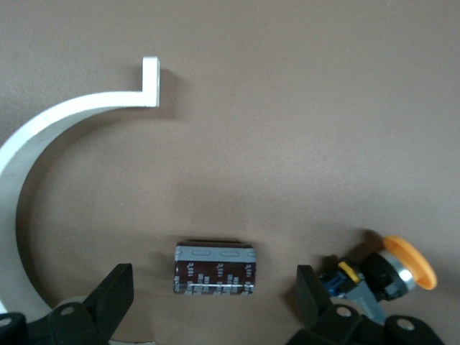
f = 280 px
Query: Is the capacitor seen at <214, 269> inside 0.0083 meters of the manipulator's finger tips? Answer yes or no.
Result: No.
